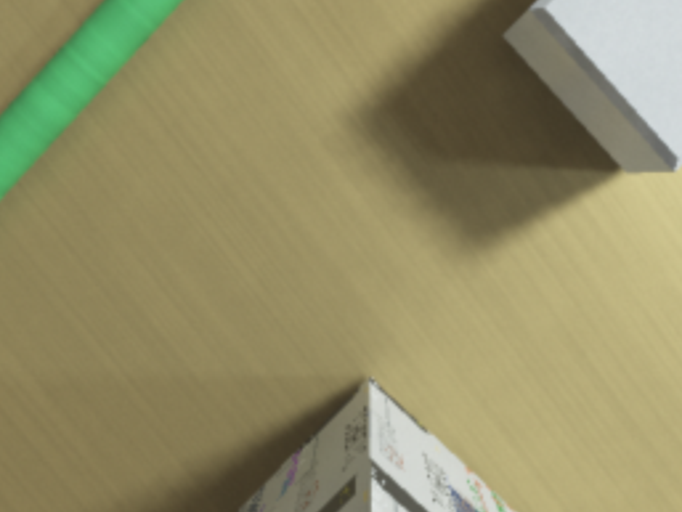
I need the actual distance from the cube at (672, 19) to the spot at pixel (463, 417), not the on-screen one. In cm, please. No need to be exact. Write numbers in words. seven centimetres
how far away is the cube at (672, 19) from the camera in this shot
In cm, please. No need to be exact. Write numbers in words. fourteen centimetres
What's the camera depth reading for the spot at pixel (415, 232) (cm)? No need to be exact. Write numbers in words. eighteen centimetres
